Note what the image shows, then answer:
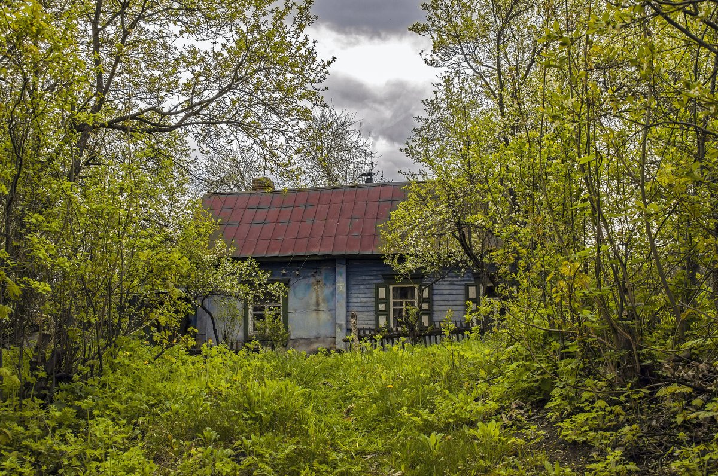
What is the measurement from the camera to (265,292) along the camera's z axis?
51.4 feet

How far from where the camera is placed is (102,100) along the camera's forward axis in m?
7.46

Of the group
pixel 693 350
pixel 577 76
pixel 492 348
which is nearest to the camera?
pixel 577 76

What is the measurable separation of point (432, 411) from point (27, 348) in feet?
14.7

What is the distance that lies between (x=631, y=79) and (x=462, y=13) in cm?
788

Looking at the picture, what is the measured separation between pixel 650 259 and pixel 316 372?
4.67m

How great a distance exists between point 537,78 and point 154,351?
275 inches

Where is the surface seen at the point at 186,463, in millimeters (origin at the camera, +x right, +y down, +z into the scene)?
(-1379, 1810, 4285)

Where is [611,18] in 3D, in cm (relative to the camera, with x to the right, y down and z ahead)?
(132, -115, 280)

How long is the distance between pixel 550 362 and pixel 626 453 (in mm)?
1413

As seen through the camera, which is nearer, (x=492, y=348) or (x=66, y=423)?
(x=66, y=423)

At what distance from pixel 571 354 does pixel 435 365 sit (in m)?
1.90

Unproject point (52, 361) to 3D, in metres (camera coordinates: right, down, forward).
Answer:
(-3.27, 1.32, 5.71)

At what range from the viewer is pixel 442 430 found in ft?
16.7

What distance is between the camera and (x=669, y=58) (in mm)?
5086

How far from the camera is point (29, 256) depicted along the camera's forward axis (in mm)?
5613

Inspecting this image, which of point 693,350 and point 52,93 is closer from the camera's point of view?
point 693,350

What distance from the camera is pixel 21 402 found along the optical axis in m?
5.12

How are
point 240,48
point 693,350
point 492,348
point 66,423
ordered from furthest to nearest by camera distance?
point 240,48
point 492,348
point 66,423
point 693,350

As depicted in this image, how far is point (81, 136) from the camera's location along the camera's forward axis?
702 cm

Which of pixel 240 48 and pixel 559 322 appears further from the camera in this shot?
pixel 240 48

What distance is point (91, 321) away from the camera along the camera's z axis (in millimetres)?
5762

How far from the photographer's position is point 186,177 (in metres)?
8.13
